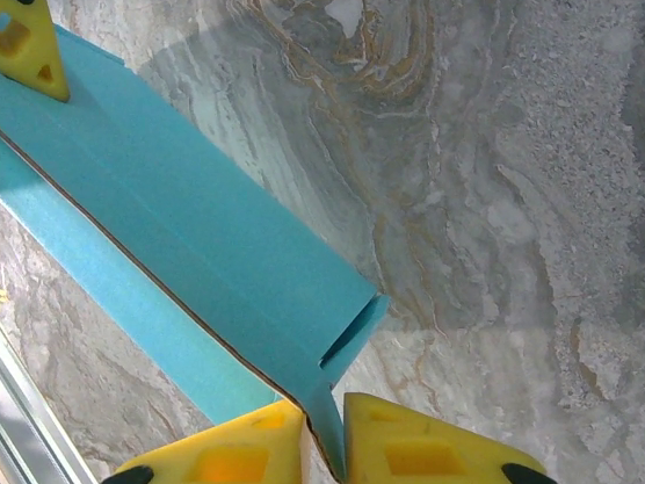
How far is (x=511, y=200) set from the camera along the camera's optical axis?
216 mm

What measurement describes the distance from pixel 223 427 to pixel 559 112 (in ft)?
0.67

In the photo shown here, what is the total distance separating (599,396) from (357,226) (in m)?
0.14

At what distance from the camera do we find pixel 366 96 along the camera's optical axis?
23.1cm

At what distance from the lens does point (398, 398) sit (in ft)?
0.76

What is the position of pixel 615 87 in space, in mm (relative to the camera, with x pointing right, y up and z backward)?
(132, 70, -203)

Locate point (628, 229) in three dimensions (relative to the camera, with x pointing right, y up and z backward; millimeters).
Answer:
(139, 6, -204)

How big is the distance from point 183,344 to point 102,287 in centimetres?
2.8

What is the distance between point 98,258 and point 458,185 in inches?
6.54

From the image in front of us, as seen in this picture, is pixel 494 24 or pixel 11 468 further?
pixel 11 468

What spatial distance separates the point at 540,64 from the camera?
21.1cm

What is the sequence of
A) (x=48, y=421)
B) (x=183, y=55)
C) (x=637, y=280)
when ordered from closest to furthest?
1. (x=637, y=280)
2. (x=183, y=55)
3. (x=48, y=421)

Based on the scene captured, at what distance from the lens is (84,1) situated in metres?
0.27

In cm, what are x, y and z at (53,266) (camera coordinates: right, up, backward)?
(-16.9, -1.5, -28.3)

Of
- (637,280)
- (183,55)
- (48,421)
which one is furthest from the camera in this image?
(48,421)

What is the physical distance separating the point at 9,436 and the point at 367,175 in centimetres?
28.9

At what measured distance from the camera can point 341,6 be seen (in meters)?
0.23

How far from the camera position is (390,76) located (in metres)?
0.23

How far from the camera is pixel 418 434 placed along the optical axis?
0.237ft

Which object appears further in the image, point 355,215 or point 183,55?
point 183,55

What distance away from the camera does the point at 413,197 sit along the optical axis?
0.744ft

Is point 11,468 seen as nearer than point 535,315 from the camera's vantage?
No

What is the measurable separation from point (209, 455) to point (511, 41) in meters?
0.22
